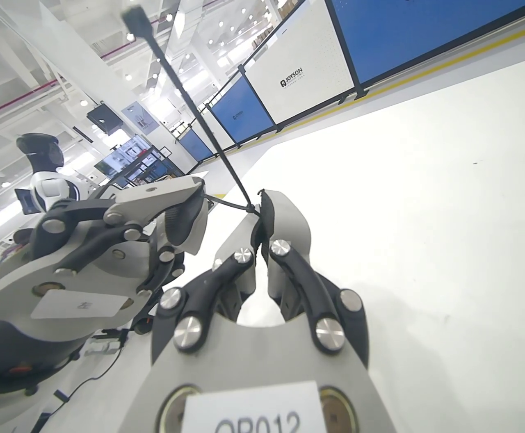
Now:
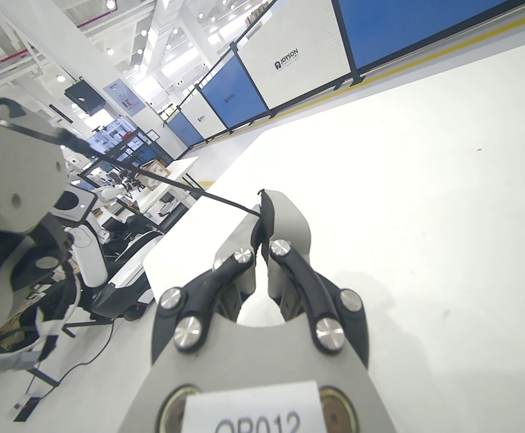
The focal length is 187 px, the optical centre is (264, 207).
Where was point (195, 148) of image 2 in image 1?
[204, 162]
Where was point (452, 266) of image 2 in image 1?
[452, 273]
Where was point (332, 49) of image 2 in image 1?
[335, 66]
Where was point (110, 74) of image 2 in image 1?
[127, 97]
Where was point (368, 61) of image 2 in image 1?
[371, 75]
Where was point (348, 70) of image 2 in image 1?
[352, 85]
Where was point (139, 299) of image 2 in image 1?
[150, 312]
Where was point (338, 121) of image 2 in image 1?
[342, 136]
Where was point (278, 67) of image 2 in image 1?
[283, 85]
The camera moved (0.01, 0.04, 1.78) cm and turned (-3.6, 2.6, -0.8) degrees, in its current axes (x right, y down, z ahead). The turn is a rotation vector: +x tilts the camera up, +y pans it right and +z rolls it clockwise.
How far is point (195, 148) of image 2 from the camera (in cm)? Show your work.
In image 1: (204, 162)
Lens distortion: small
With the camera's turn undone = (204, 162) rotated by (3.6, -2.6, 0.8) degrees = (194, 148)
Shift in x = 194 - 195 = -1 px, too small to triangulate
Estimated depth: about 469.8 cm
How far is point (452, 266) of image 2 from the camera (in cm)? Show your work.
In image 1: (452, 273)
Lens distortion: small
With the camera's turn undone = (452, 273) rotated by (3.6, -2.6, 0.8) degrees = (431, 260)
Shift in x = 431 - 452 = -21 px
Pixels from centre = 431 - 264 = 167 px
Depth = (focal length * move right - pixels from centre * move ahead) / shift = (187 * 0.01 - 167 * 1.78) / (-21) = (1.87 - 297.26) / (-21) = -295.39 / (-21) = 14.1 cm
